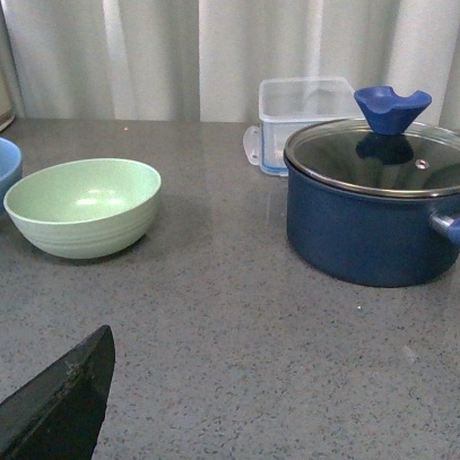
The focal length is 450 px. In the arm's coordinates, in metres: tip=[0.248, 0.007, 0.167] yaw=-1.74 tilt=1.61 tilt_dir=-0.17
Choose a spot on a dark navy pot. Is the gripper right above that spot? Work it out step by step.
Dark navy pot: at (380, 204)
Where the gripper would land: below the picture
Offset right in the picture: about 0.079 m
Offset up in the picture: about 0.218 m
Picture right, in the arm's axes = (cos(yaw), sin(yaw)) = (cos(-1.74), sin(-1.74)) = (-0.168, -0.986)
Picture up, in the arm's axes = (-sin(yaw), cos(yaw)) = (0.986, -0.168)
Move = offset right * picture right + offset up * picture up = 0.079 * (-0.168, -0.986) + 0.218 * (0.986, -0.168) = (0.202, -0.115) m
Goal = tip + move = (0.248, 0.007) + (0.202, -0.115) = (0.450, -0.108) m
Distance to move = sqrt(0.202^2 + (-0.115)^2) = 0.232 m
Lined up (within 0.02 m)? 0.232 >= 0.02, so no
